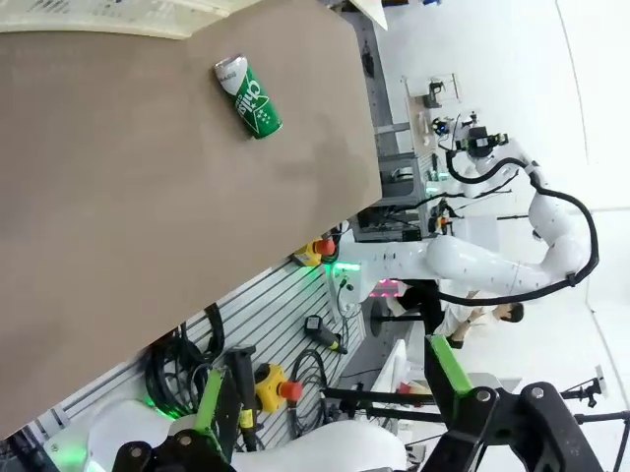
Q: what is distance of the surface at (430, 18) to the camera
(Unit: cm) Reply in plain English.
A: The distance between the lens and the surface at (430, 18) is 357.0 centimeters.
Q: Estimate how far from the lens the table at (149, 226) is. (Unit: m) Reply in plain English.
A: From the lens, the table at (149, 226) is about 0.372 meters away.
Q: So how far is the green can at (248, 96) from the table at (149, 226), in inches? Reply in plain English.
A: The segment joining the green can at (248, 96) and the table at (149, 226) has a length of 9.7 inches.
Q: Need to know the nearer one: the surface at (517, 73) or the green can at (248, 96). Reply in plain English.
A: When the surface at (517, 73) and the green can at (248, 96) are compared by distance to the camera, the closer is the green can at (248, 96).
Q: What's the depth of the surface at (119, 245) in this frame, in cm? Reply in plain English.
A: The surface at (119, 245) has a depth from the camera of 33.6 centimeters.
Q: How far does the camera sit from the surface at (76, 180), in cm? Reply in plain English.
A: The surface at (76, 180) lies at roughly 28.6 centimeters from the camera.
